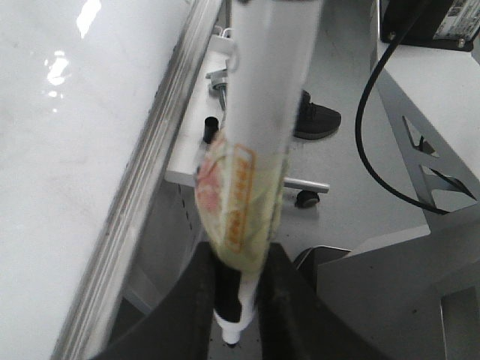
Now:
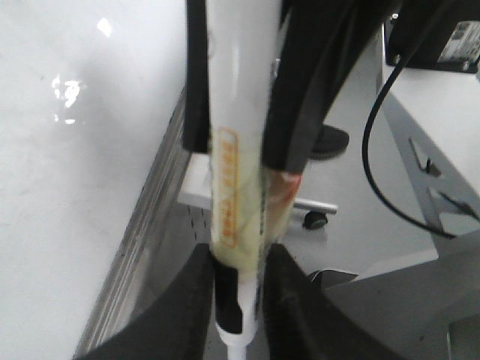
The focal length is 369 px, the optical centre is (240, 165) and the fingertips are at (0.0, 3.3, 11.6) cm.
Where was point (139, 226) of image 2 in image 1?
[124, 204]
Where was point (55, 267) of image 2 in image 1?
[33, 247]
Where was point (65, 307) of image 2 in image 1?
[46, 289]
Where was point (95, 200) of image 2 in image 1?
[76, 177]
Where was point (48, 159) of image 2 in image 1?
[24, 133]
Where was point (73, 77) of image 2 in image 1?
[51, 47]
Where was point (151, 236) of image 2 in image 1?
[136, 214]
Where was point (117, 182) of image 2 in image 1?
[99, 158]
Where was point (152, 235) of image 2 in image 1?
[138, 213]
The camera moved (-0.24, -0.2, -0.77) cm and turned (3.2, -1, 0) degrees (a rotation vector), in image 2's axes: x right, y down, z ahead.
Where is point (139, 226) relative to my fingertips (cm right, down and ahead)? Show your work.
Match in image 1: (124, 204)
Lens distortion: small
Without the rotation = (124, 204) rotated by (-3.2, 1, 0) degrees = (130, 225)
Parallax in x = 130 - 139 = -9 px, too small to triangulate
Estimated depth ≈ 19.5 cm
Right of the camera = (x - centre x) × depth / focal length = (139 - 240) × 19.5 / 369 = -5.3 cm
Down from the camera = (y - centre y) × depth / focal length = (226 - 165) × 19.5 / 369 = 3.2 cm
Offset = (right, down, depth) - fingertips = (-5.3, 3.2, 19.5) - (0.0, 3.3, 11.6) = (-5.3, -0.1, 7.9) cm
Between the fingers? no
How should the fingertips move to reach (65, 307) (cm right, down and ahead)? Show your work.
Match in image 1: (46, 289)
Lens distortion: small
Without the rotation = (46, 289) rotated by (-3.2, 1, 0) degrees = (50, 311)
Parallax in x = 50 - 65 = -15 px
Pixels from centre = 50 - 240 = -190 px
Depth = (focal length × move right - pixels from centre × move ahead) / parallax = (369 × (-0.24) - (-190) × (-0.77)) / (-15) = (-88.56 - 146.3) / (-15) = -234.86 / (-15) = 15.7 cm
Right of the camera ≈ -7.3 cm
Down from the camera ≈ 6.0 cm
Offset = (right, down, depth) - fingertips = (-7.3, 6.0, 15.7) - (0.0, 3.3, 11.6) = (-7.3, 2.7, 4.1) cm
Between the fingers? no
